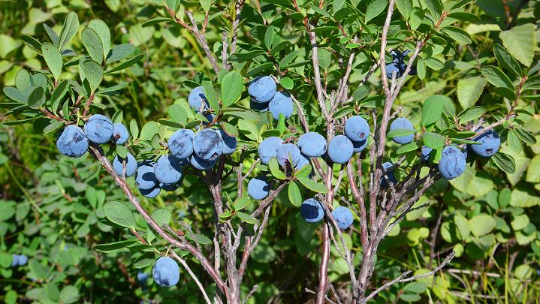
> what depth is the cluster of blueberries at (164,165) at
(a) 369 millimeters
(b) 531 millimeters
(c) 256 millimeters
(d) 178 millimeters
(c)
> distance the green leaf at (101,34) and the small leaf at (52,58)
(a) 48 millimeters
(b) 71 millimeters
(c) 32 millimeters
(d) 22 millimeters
(d)
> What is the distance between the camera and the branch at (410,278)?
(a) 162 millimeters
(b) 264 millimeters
(b)
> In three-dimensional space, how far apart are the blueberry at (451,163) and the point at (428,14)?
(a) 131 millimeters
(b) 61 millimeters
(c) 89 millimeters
(b)
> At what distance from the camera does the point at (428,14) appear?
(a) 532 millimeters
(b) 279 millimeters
(b)
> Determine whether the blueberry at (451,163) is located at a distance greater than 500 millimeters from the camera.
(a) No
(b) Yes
(a)
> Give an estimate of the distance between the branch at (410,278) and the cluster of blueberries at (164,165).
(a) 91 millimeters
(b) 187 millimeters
(a)
